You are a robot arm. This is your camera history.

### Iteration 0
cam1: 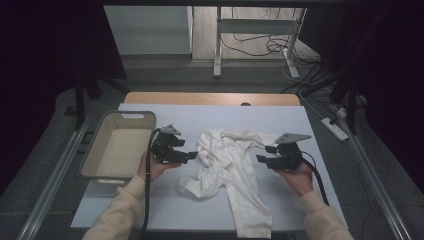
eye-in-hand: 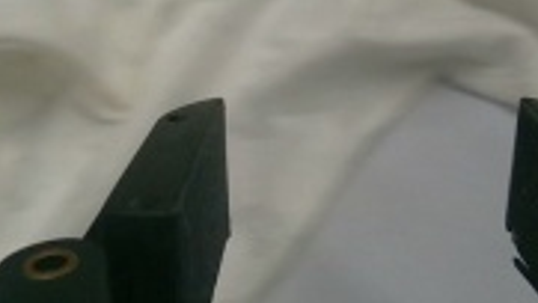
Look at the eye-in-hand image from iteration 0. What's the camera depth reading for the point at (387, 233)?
Roughly 17 centimetres from the viewpoint.

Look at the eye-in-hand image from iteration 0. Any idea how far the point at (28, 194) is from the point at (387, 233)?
Just about 11 centimetres.


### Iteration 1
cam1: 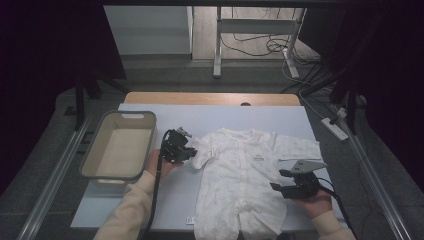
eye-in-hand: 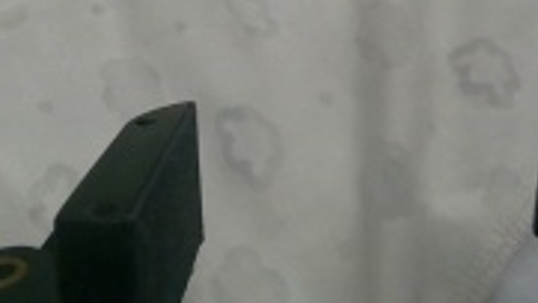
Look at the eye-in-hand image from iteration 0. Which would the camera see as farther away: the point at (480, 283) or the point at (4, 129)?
Farther: the point at (4, 129)

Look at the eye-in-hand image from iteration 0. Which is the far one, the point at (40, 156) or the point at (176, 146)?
The point at (40, 156) lies farther out.

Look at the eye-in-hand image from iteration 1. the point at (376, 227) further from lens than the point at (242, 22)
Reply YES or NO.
NO

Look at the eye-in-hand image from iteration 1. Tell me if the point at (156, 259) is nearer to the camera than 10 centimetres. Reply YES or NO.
YES

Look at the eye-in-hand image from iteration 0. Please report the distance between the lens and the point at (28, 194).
Depth: 20 centimetres.

